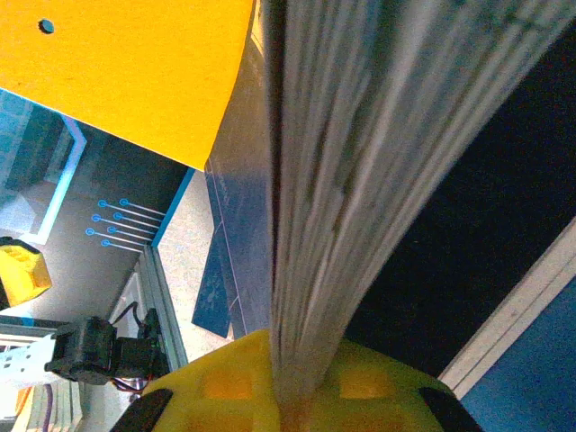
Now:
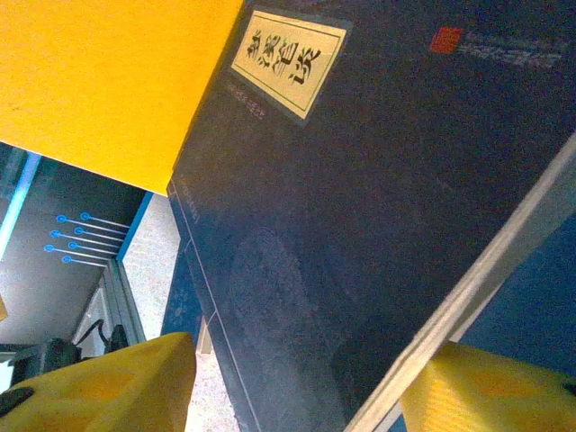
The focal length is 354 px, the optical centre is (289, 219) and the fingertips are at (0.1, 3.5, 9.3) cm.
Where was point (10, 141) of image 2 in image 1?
[64, 111]
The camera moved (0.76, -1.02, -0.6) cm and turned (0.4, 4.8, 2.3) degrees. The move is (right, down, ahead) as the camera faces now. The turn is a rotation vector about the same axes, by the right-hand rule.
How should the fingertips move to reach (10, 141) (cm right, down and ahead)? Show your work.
In image 1: (64, 111)
Lens distortion: small
Corrected for the turn = (64, 111) rotated by (-0.4, -4.8, -2.3) degrees = (16, 118)
Disparity in y = 118 − 141 = -23 px
Pixels from centre = 118 − 219 = -101 px
Depth = (focal length × move down − pixels from centre × move ahead) ÷ disparity = (354 × (-1.02) − (-101) × (-0.6)) ÷ (-23) = (-361.08 − 60.6) ÷ (-23) = -421.68 ÷ (-23) = 18.3 cm
Right of the camera ≈ -14.6 cm
Down from the camera ≈ -4.1 cm
From the fingertips = (right, down, depth) − fingertips = (-14.6, -4.1, 18.3) − (0.1, 3.5, 9.3) = (-14.7, -7.6, 9.0) cm
Would closing now pinch that exact spot? no
